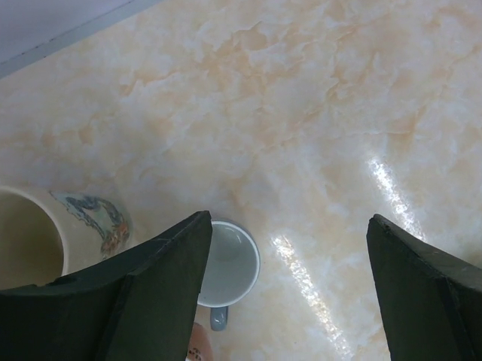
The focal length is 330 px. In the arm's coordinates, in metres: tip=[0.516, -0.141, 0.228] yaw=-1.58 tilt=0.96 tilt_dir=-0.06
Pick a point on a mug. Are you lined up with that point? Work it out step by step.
Mug: at (233, 266)
Where the gripper would land if lowered straight down: (272, 215)
Gap right in the picture ≈ -0.035 m
Gap up in the picture ≈ -0.040 m
Picture right, in the arm's axes = (cos(yaw), sin(yaw)) = (cos(-1.58), sin(-1.58)) = (-0.009, -1.000)
Picture up, in the arm's axes = (-sin(yaw), cos(yaw)) = (1.000, -0.009)
Move = gap right × picture right + gap up × picture up = -0.035 × (-0.009, -1.000) + (-0.040) × (1.000, -0.009) = (-0.040, 0.035) m
Goal = tip + move = (0.516, -0.141) + (-0.040, 0.035) = (0.476, -0.106) m
Distance to move = √((-0.040)² + 0.035²) = 0.053 m
Lined up (within 0.02 m)? 0.053 ≥ 0.02, so no
